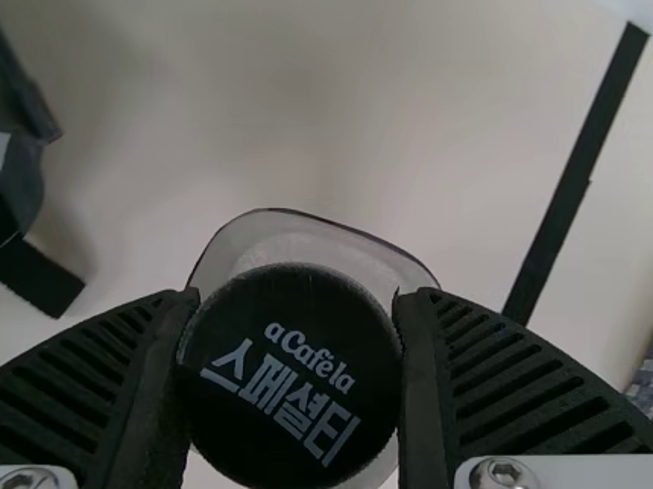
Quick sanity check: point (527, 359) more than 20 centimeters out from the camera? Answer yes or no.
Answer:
No
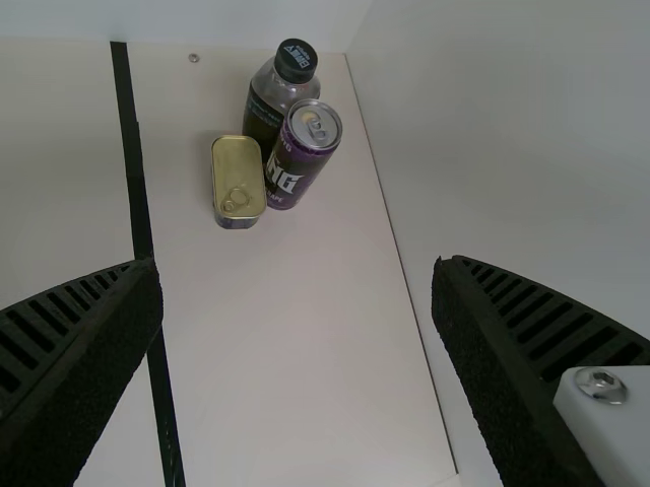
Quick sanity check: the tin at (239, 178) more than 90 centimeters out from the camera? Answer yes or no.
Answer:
No
